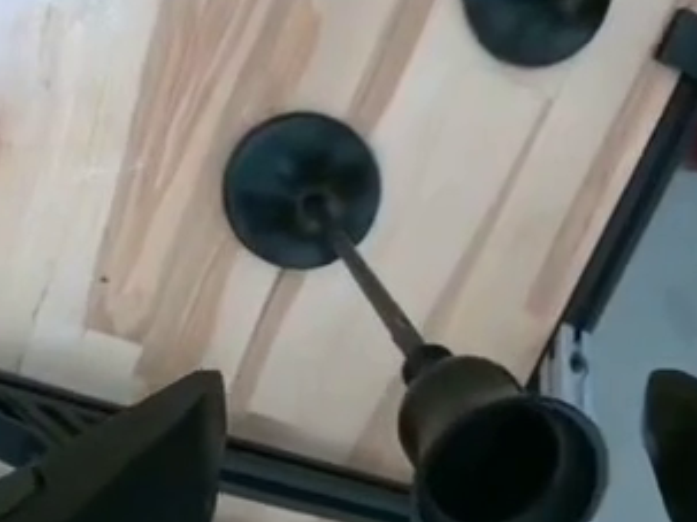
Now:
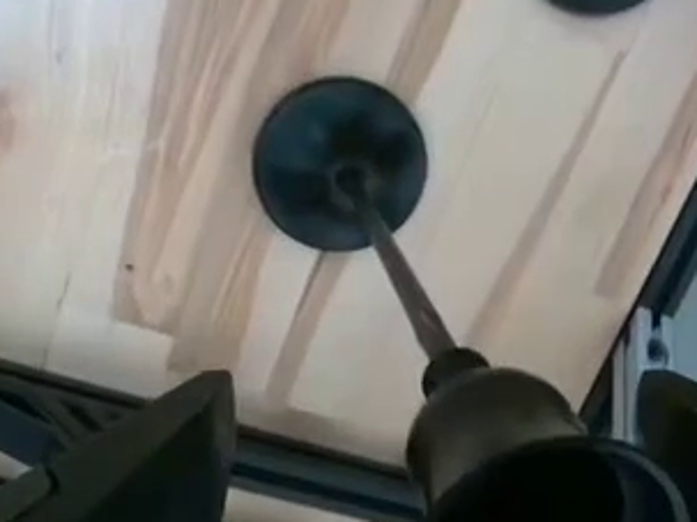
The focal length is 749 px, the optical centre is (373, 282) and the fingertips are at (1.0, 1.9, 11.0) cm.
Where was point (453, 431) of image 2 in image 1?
[435, 401]
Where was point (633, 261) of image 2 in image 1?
[559, 281]
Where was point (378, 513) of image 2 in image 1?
[332, 510]
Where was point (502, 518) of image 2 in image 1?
[478, 462]
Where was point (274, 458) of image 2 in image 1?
[239, 460]
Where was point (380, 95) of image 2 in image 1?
[341, 129]
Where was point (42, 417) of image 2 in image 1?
[21, 419]
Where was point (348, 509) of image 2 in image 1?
[305, 507]
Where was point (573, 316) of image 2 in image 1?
[506, 330]
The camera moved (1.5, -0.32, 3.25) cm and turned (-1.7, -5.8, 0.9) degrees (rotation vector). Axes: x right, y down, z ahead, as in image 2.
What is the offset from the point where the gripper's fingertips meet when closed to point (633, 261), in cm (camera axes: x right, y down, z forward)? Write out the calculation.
Match in image 1: (559, 281)
Lens distortion: small
Without the rotation = (559, 281) rotated by (1.7, 5.8, -0.9) degrees = (642, 255)
Parallax in x = 642 - 633 = 9 px, too small to triangulate
Depth by eye ~ 34.4 cm
Right of the camera = (x - centre x) * depth / focal length = (633 - 373) * 34.4 / 749 = 11.9 cm
Down from the camera = (y - centre y) * depth / focal length = (261 - 282) * 34.4 / 749 = -1.0 cm
Offset = (right, down, depth) - fingertips = (11.9, -1.0, 34.4) - (1.0, 1.9, 11.0) = (10.9, -2.9, 23.4) cm
Between the fingers? no
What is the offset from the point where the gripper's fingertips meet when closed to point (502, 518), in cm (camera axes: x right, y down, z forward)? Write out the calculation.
Match in image 1: (478, 462)
Lens distortion: small
Without the rotation = (478, 462) rotated by (1.7, 5.8, -0.9) degrees = (558, 440)
Parallax in y = 440 - 518 = -78 px
Pixels from centre = 440 - 282 = 158 px
Depth = (focal length * move down - pixels from centre * move ahead) / parallax = (749 * (-0.32) - 158 * 3.25) / (-78) = (-239.68 - 513.5) / (-78) = -753.18 / (-78) = 9.7 cm
Right of the camera = (x - centre x) * depth / focal length = (502 - 373) * 9.7 / 749 = 1.7 cm
Down from the camera = (y - centre y) * depth / focal length = (518 - 282) * 9.7 / 749 = 3.1 cm
Offset = (right, down, depth) - fingertips = (1.7, 3.1, 9.7) - (1.0, 1.9, 11.0) = (0.7, 1.2, -1.3) cm
Between the fingers? yes
